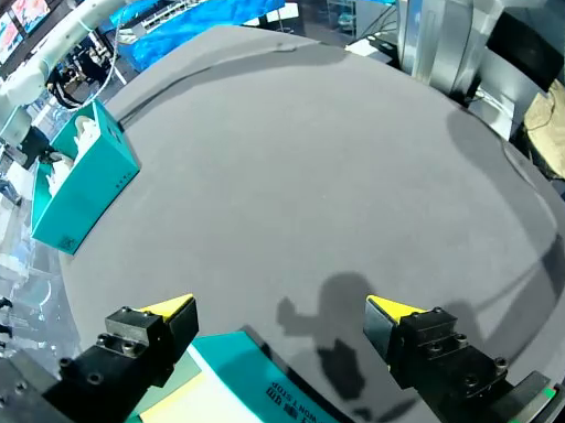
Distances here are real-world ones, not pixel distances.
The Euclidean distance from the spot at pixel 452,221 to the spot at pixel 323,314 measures 23.8 cm.
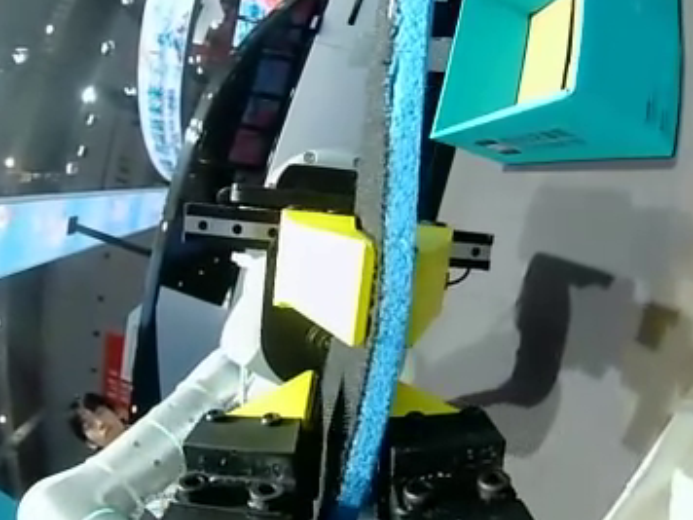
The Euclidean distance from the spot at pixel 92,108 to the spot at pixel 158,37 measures 162.3 cm.
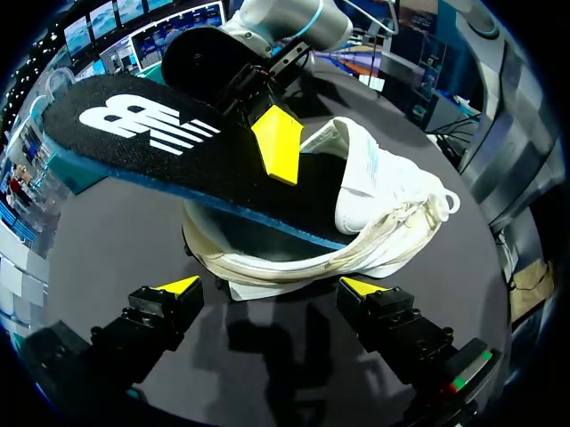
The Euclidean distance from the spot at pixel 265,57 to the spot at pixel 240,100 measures 4.8 cm.
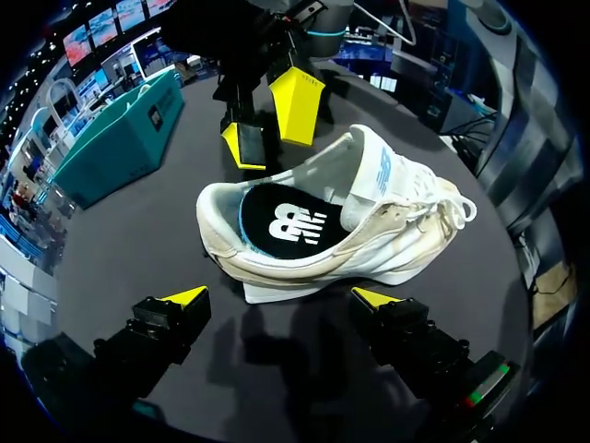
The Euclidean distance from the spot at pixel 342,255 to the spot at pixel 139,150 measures 37.7 cm.
